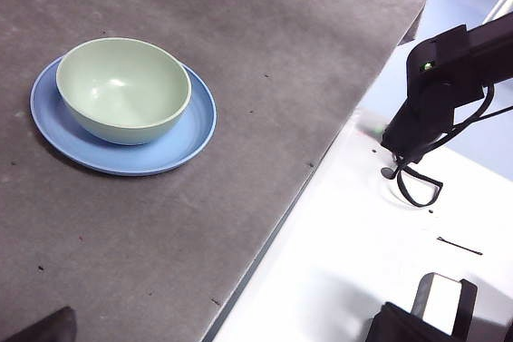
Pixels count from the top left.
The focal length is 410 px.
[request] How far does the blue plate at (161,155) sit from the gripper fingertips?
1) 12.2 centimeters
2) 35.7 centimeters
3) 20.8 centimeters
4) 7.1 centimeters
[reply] 2
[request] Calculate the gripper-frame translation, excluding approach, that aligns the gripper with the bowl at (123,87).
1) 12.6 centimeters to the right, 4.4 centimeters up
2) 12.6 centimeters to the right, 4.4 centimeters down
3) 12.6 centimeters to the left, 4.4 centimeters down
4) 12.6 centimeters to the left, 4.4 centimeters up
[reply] 4
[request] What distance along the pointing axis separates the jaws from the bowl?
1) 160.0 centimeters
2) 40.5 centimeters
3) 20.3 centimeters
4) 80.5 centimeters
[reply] 2
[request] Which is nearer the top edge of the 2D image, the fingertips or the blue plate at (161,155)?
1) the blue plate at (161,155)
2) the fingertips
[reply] 1
